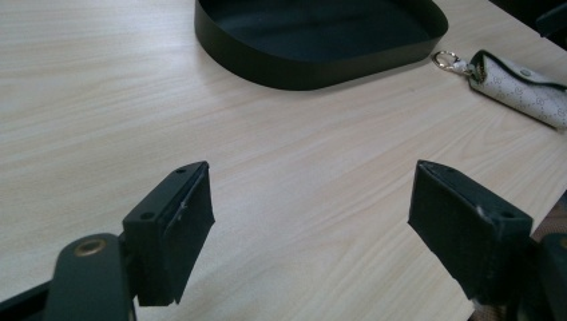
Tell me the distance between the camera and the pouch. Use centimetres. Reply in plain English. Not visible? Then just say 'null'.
About 29.7 cm from the camera.

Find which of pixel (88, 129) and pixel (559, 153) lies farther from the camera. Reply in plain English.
Pixel (559, 153) sits farther back.

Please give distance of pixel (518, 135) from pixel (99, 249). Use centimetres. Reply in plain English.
About 35.5 cm apart.

